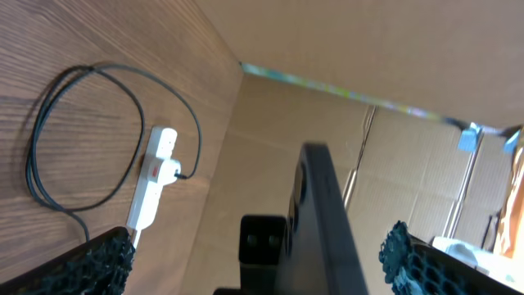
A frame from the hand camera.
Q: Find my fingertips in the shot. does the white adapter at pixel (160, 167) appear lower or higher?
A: higher
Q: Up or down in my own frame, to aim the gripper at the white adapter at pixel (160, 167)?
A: down
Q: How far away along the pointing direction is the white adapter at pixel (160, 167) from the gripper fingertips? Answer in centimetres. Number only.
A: 34.8
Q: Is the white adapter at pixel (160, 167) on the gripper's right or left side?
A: left
